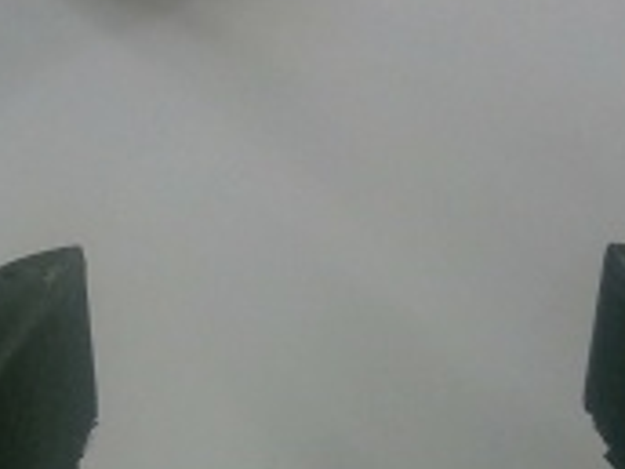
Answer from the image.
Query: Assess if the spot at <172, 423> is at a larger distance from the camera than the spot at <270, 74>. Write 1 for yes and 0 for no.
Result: 0
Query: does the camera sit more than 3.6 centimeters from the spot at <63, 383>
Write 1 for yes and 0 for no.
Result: 1
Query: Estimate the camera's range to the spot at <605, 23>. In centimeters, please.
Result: 25.1
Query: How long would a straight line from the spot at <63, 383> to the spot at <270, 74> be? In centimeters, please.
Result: 18.3
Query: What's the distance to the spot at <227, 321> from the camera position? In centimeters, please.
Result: 20.2
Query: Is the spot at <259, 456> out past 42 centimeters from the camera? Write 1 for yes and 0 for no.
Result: 0
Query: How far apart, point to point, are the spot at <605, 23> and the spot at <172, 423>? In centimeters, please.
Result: 17.7
